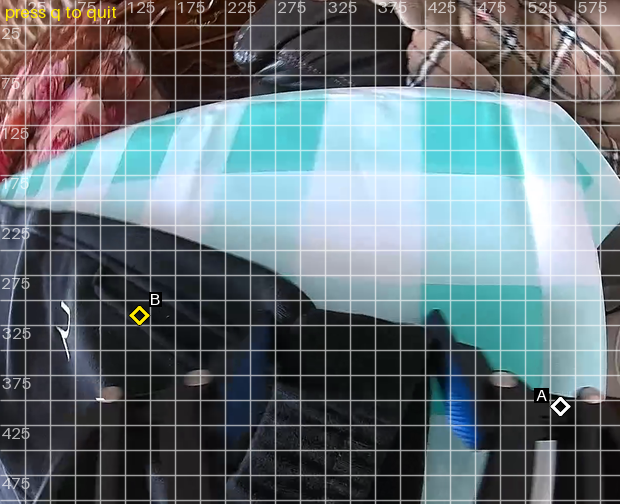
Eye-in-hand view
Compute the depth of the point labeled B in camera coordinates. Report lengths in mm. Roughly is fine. 129
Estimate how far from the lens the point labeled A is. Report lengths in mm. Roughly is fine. 59
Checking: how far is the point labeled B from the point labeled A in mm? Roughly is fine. 164
